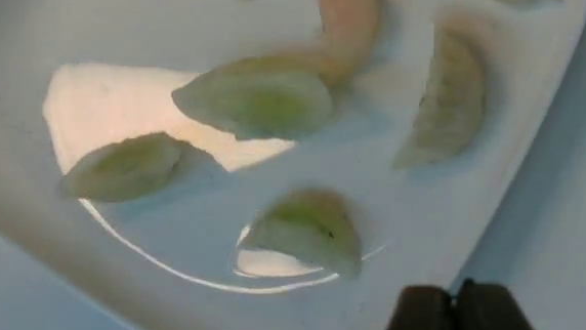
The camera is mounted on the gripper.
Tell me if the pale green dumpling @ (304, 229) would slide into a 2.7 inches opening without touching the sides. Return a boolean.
true
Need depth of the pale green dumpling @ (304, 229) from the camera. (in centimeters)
Around 34.2 centimeters.
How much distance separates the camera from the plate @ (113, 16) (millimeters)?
Roughly 397 millimeters.
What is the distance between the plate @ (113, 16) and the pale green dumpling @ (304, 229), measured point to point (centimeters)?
Roughly 13.4 centimeters.
